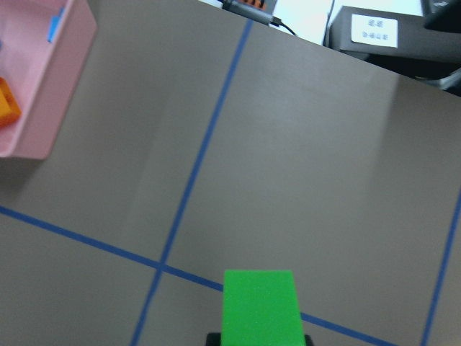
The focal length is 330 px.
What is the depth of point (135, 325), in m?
0.471
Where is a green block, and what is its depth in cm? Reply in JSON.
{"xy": [261, 316], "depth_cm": 14.2}
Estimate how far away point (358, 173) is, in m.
0.512
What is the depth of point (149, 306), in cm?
47.5
